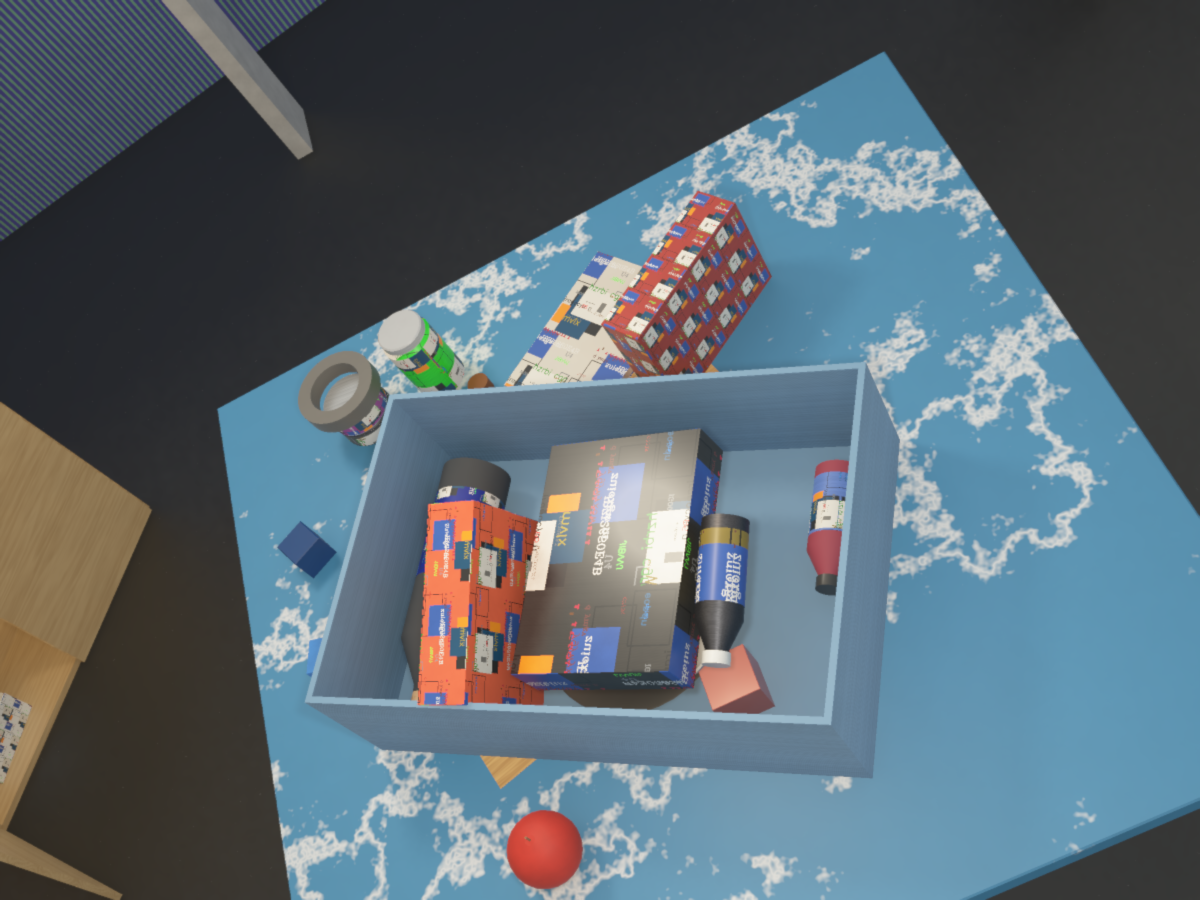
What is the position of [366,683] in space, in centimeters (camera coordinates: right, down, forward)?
(-27.6, 27.6, 164.3)

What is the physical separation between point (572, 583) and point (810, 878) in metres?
0.393

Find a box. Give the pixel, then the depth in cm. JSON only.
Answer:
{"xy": [689, 292], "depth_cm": 167.7}

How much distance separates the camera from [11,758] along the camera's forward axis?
3.135 meters

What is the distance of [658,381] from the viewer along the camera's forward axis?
1573mm

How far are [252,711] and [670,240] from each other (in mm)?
1719

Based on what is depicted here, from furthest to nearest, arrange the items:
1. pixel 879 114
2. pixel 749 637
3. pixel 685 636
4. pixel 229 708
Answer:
pixel 229 708
pixel 879 114
pixel 749 637
pixel 685 636

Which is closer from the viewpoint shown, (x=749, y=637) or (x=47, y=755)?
(x=749, y=637)

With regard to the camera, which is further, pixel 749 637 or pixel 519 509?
pixel 519 509

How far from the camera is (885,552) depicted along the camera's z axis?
4.995 ft

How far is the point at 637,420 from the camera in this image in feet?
5.453

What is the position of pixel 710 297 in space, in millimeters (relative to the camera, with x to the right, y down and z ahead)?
(136, -188, 1714)

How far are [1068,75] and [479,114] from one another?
4.851 ft

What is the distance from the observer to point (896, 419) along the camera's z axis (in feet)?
5.336

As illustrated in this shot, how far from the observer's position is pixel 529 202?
3390mm

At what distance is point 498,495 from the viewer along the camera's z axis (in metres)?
1.731

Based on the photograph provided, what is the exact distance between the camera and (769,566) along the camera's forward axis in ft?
5.227

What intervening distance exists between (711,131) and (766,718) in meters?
2.190
